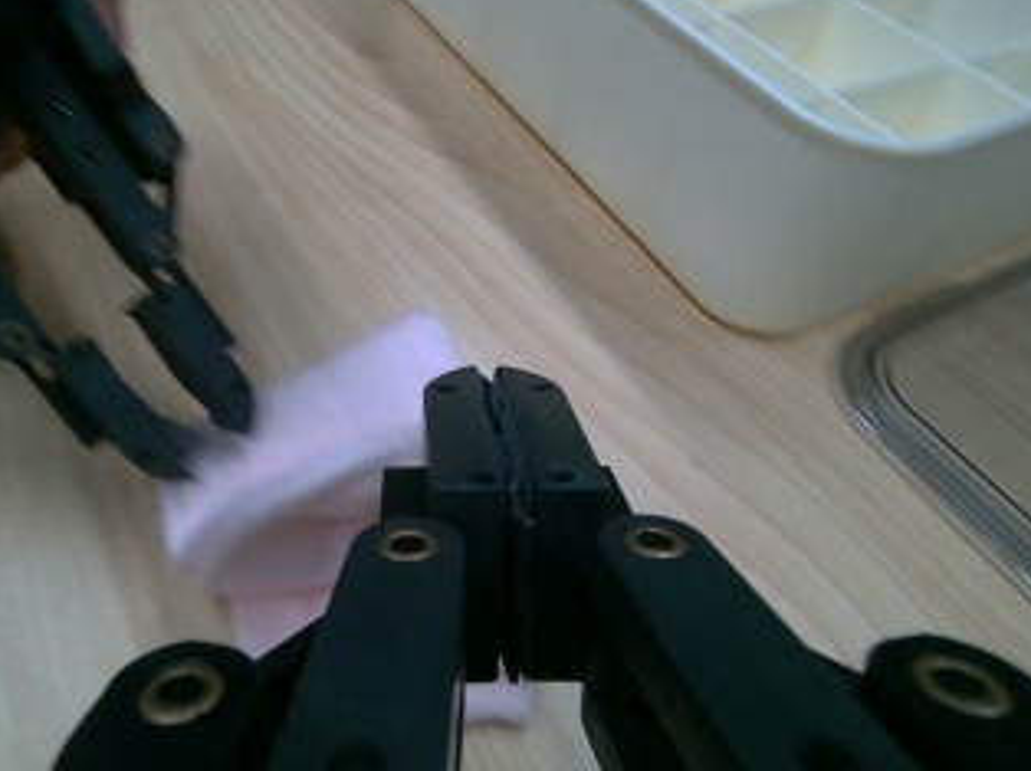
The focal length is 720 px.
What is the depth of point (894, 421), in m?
0.21
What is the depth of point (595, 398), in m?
0.21
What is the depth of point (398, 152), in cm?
28.3
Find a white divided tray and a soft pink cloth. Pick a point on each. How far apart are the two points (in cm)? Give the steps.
White divided tray: at (829, 136), depth ≈ 16.6 cm
Soft pink cloth: at (270, 513), depth ≈ 15.9 cm
Difference in the image plane ≈ 15.5 cm
Depth difference = 16.6 - 15.9 = 0.7 cm
Distance = √(difference in the image plane² + depth difference²) = √(15.5² + 0.7²) = 15.5 cm
